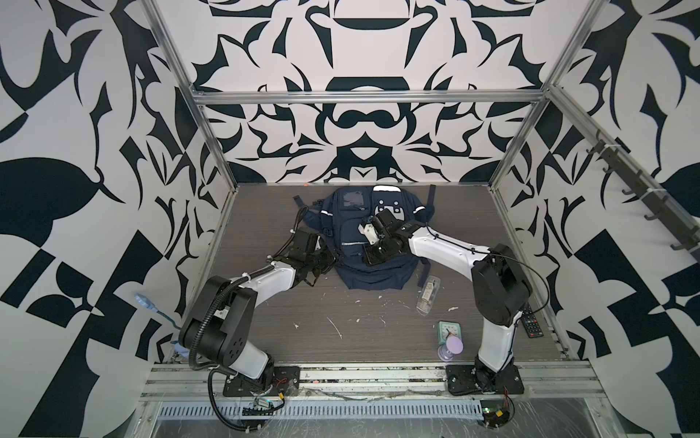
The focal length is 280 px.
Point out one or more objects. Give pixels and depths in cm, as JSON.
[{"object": "small green square clock", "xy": [446, 329], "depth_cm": 82.8}]
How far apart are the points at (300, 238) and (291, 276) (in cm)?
11.4
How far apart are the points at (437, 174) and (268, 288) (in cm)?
95.9
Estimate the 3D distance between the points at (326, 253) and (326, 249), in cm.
1.4
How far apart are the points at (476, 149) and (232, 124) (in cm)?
98.6
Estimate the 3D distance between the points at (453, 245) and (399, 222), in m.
0.20
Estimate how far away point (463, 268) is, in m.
0.55
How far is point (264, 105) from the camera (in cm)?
99.8
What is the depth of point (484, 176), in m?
1.27
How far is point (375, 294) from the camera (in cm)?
91.8
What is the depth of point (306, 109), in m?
1.02
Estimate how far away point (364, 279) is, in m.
0.89
